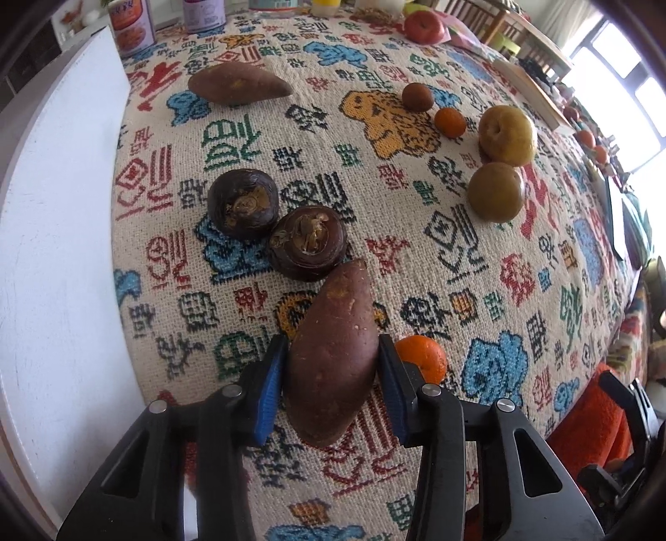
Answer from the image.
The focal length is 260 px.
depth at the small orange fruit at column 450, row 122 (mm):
184
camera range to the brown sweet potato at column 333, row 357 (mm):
98
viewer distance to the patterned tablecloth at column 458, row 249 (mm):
166
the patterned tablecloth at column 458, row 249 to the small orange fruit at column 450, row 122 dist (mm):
123
